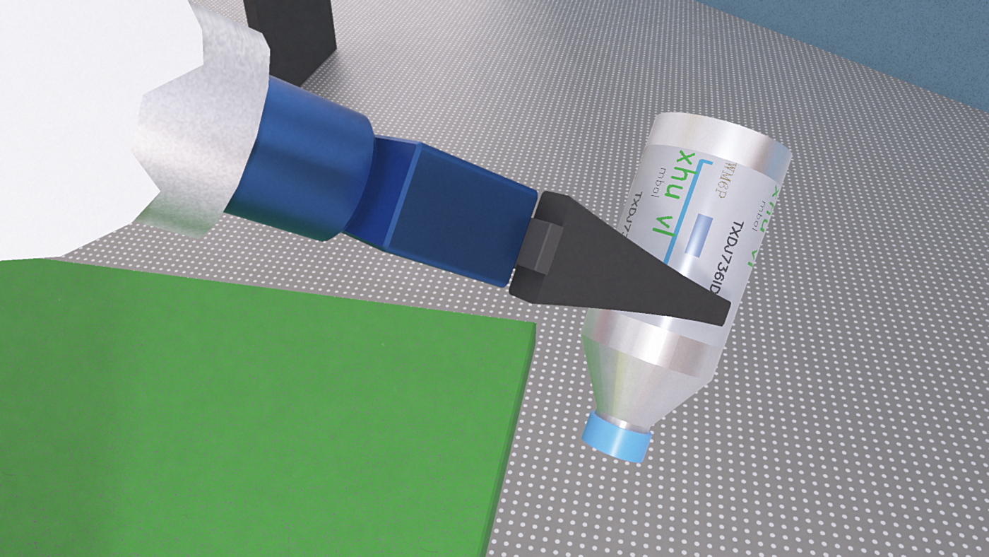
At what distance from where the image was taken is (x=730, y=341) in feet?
5.94

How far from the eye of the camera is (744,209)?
322 millimetres

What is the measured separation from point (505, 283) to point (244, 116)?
9.5 centimetres

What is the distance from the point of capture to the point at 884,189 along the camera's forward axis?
92.68 inches

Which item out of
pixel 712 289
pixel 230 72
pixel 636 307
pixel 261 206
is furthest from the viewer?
pixel 712 289

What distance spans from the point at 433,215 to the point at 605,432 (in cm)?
15.9

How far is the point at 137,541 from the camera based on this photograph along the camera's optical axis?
496mm

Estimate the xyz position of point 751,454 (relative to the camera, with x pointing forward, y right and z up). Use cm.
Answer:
(154.2, 51.9, -35.6)

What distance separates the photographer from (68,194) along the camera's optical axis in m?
0.18

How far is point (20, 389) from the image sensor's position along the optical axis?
0.60 metres

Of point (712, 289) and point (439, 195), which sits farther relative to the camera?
point (712, 289)

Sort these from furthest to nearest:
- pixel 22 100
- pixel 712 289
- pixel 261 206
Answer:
1. pixel 712 289
2. pixel 261 206
3. pixel 22 100

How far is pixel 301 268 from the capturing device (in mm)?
2040

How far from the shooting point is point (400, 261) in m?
2.06

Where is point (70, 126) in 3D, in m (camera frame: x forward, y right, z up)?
(0.178, -0.099, 0.035)

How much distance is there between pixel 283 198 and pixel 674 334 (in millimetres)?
174

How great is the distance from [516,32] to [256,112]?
340.5 cm

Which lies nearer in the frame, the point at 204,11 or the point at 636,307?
the point at 204,11

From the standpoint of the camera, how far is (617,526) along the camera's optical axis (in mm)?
1411

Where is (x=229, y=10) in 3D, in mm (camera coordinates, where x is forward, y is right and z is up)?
(3675, -1277, 1287)

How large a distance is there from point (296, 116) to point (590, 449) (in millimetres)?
1410

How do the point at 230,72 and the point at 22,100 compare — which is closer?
the point at 22,100

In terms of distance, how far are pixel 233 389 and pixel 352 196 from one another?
1.368ft
